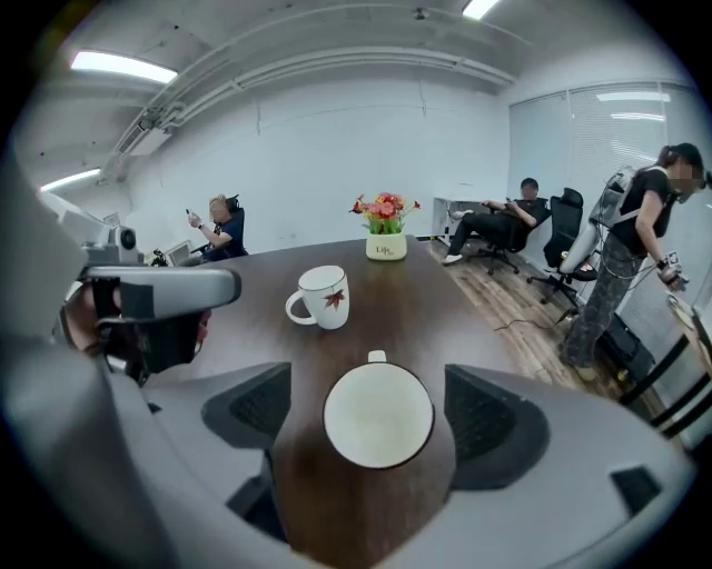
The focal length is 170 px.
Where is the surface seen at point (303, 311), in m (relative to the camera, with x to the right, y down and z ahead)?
(-0.125, 0.060, 0.329)

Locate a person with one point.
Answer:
[639,240]

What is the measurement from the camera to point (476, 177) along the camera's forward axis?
2040 mm

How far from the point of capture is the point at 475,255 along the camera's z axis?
6.726 feet

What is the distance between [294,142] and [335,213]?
4.099 ft

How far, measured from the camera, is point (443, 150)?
1946mm

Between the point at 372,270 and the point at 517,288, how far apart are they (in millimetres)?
1929

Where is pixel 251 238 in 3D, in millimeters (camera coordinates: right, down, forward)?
(-1999, -792, 2601)

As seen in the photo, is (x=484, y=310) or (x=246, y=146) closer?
(x=484, y=310)

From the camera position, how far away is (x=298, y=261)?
21.41 inches

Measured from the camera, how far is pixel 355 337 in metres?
0.264

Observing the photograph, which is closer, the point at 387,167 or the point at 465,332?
the point at 465,332

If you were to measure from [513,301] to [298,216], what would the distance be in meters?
3.028

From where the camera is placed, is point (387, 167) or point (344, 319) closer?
point (344, 319)

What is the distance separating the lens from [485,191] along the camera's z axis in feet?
6.924

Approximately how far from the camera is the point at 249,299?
0.383 metres

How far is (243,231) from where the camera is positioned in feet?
4.726

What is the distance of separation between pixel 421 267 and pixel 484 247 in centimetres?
265.2
